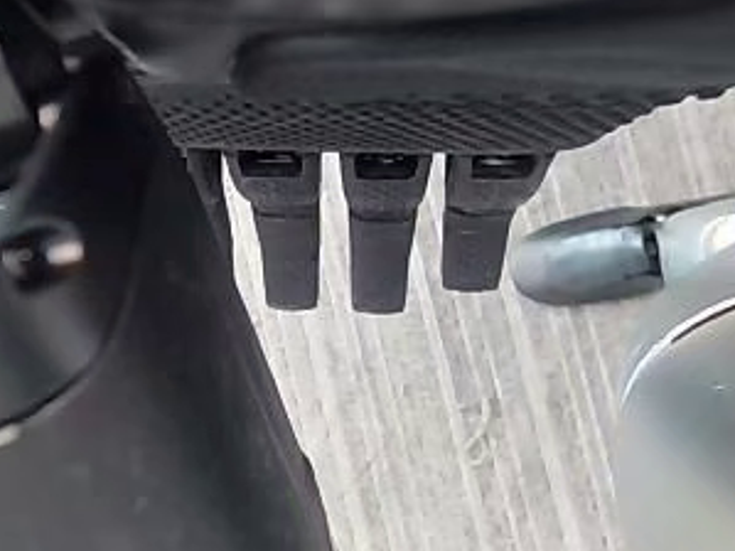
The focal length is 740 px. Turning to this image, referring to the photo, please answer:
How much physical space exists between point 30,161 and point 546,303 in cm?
55.4

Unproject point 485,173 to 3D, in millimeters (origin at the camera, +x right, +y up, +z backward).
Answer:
(22, 19, -140)

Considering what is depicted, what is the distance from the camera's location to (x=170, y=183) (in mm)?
65

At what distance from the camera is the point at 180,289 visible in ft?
0.205

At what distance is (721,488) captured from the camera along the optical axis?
0.608 feet

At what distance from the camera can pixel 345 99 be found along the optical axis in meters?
0.071

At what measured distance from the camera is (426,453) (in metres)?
0.610

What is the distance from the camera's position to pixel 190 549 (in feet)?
0.217

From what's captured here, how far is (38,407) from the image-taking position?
0.052 meters

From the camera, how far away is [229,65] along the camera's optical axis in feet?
0.195

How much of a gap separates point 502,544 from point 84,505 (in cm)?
58.9

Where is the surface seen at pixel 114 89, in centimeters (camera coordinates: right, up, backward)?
(-2.1, 1.6, -6.1)

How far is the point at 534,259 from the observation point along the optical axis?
21.75 inches

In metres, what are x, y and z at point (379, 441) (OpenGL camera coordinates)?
(0.009, -0.137, -0.618)

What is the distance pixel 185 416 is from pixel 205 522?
0.036 ft

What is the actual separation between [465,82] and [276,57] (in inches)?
0.71

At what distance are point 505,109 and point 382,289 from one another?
3.79 inches
